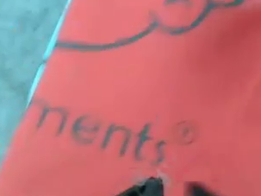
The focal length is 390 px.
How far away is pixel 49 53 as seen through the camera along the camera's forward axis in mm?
188

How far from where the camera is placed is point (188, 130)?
0.186 m

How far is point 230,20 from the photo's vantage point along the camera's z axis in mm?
185

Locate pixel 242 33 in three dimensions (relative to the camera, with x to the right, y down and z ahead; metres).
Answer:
(0.054, -0.031, 0.184)

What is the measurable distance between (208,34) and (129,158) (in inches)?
2.75

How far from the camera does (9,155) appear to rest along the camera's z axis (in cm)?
18.5

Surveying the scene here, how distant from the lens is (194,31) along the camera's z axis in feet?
0.609

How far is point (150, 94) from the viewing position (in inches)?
7.30

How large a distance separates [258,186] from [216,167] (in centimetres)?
2.3

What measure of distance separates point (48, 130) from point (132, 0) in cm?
7.1

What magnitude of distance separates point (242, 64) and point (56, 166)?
99mm

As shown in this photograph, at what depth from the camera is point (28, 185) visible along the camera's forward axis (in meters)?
0.182

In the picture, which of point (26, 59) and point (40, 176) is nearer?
point (40, 176)

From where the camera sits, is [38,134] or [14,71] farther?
[14,71]

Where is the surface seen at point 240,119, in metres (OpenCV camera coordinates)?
(0.054, 0.010, 0.184)

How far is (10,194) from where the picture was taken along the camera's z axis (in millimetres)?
182

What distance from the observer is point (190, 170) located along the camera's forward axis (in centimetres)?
18.5

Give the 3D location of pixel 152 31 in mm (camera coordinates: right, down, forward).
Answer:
(11, -31, 186)

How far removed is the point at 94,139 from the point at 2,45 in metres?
0.067
